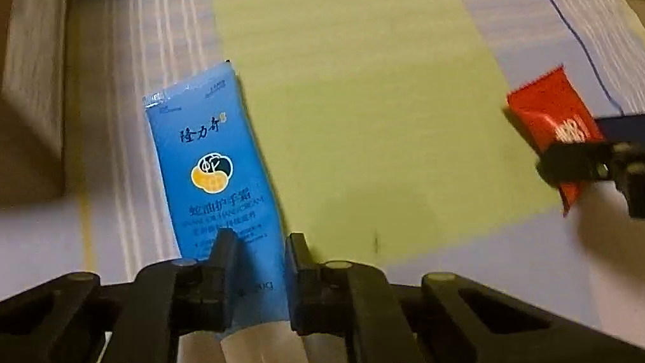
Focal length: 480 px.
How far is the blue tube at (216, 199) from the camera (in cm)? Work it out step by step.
Physical span ≈ 4.1 cm
Edges: (169, 212), (270, 186)
Span in pixels = √((270 - 169)² + (212 - 186)²) = 104 px
Depth = focal length × physical span / span in pixels = 480 × 4.1 / 104 = 18.9 cm
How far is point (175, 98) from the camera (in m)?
0.209
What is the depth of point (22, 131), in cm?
14.9
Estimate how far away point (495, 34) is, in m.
0.252
